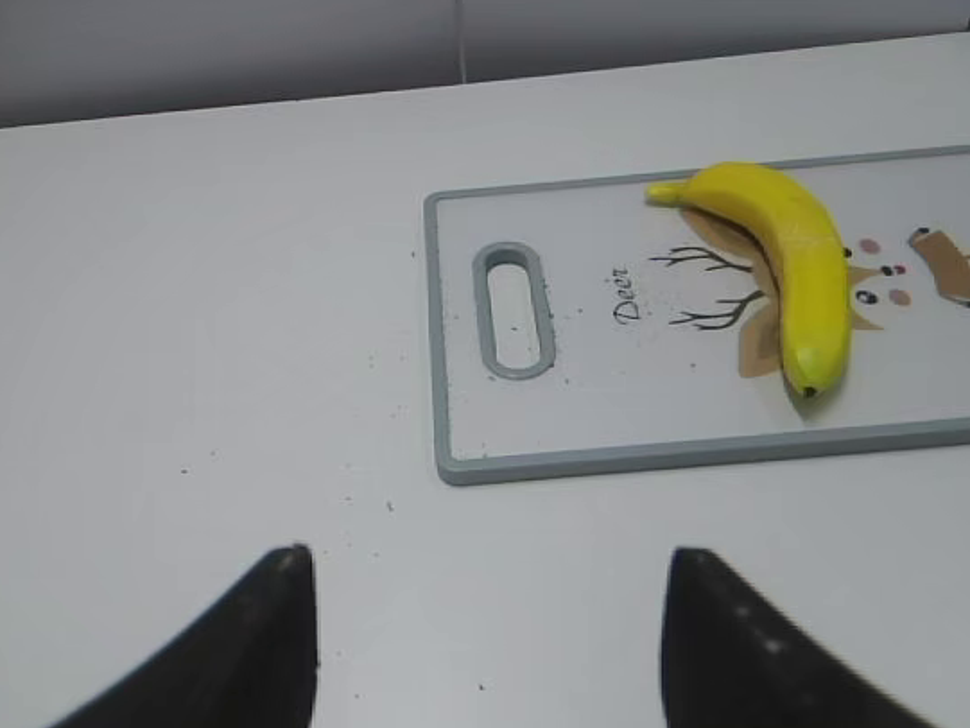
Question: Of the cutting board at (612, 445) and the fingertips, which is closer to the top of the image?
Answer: the cutting board at (612, 445)

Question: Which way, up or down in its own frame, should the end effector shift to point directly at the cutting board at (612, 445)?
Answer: down

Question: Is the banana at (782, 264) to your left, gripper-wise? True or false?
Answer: false

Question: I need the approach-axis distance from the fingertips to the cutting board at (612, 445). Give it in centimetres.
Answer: 28.6

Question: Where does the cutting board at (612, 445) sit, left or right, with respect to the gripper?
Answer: right

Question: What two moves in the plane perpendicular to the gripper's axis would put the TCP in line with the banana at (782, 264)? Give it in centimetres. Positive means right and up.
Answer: [16.1, -3.7]

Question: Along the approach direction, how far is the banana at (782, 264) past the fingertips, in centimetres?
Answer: 35.9

